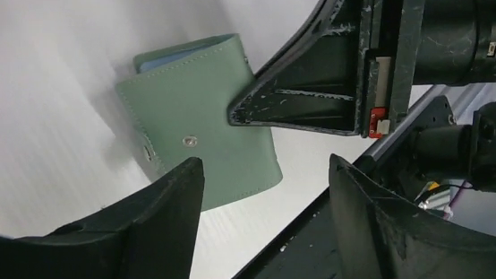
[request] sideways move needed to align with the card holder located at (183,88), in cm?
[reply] left by 5.0
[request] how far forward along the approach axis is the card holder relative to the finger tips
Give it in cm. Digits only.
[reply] 6.9
